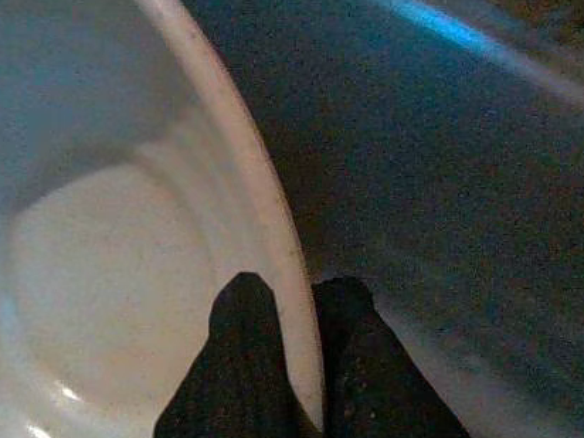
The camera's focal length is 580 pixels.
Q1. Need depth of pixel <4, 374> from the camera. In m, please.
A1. around 0.139 m

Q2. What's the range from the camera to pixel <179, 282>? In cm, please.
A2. around 11.4 cm

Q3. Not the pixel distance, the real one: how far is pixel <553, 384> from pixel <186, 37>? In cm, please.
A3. around 29.3 cm

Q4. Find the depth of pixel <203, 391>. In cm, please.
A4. around 6.5 cm

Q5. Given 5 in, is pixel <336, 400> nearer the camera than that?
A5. yes

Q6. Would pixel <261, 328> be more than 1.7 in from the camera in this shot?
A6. yes

